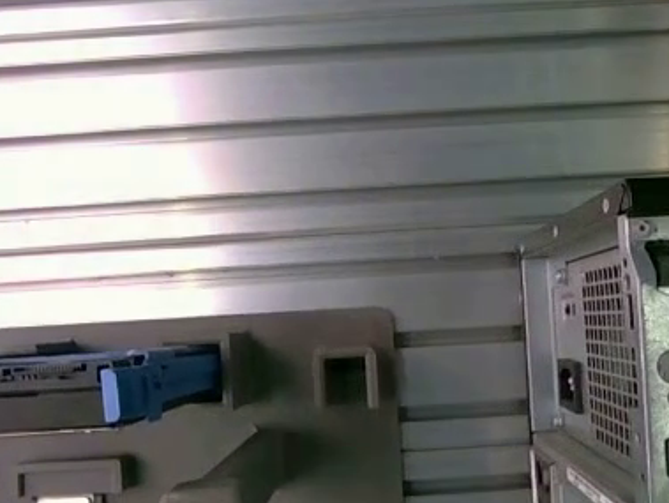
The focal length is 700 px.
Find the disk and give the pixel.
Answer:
(67, 385)

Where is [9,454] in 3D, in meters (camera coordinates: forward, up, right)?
(0.371, -0.107, -0.170)

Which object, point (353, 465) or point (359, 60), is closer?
point (353, 465)

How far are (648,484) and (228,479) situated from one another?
136 mm

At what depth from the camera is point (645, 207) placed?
20.2 cm

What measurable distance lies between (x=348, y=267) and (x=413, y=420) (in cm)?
8.9

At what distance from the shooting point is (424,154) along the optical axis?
14.94 inches

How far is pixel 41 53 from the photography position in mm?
401

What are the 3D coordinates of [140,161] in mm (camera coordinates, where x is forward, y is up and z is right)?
(390, 48, -105)

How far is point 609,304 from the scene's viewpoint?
26.0 centimetres

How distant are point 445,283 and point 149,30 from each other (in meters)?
0.21

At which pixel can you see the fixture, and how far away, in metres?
(322,486), 0.360 metres

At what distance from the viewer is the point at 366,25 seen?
388mm

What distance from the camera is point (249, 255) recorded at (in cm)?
38.1

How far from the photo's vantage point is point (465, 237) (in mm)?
374

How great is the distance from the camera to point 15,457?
1.215 ft

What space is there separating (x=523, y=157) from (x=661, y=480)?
8.59 inches

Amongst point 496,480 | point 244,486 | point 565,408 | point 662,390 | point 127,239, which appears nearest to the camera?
point 662,390
